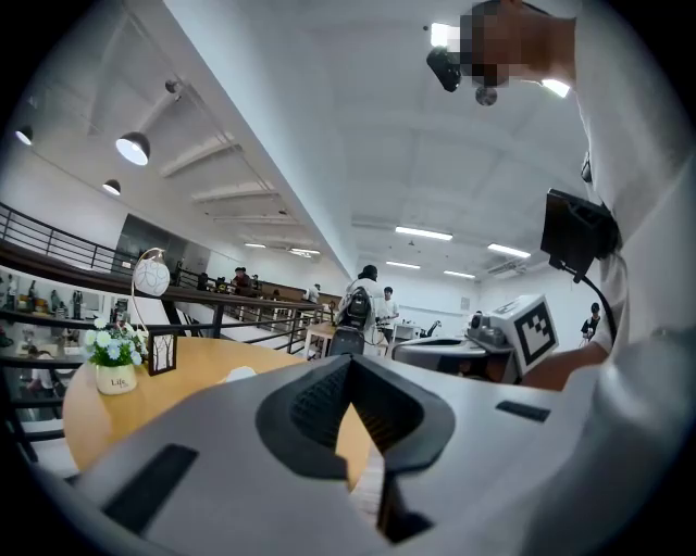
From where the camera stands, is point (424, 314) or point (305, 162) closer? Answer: Point (305, 162).
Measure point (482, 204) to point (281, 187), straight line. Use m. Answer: About 3.77 m.
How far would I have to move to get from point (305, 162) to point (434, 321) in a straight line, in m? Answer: About 6.18 m.
